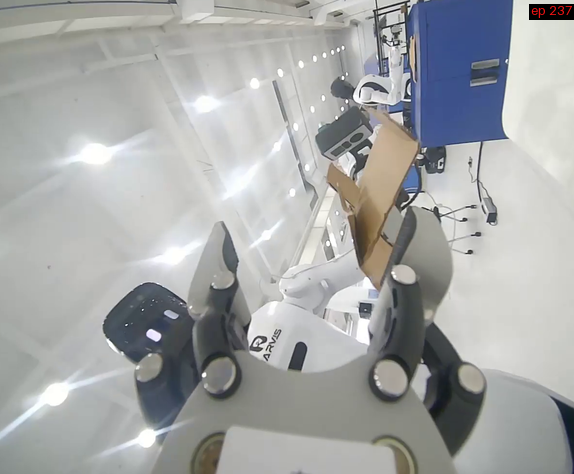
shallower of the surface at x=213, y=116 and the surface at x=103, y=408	the surface at x=103, y=408
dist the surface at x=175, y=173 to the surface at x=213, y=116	1.5 m
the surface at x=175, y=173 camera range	4.1 m
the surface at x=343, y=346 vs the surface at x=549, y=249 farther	the surface at x=549, y=249
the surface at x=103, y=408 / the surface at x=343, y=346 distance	4.5 m
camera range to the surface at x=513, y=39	0.4 m
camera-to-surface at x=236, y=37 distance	5.0 m
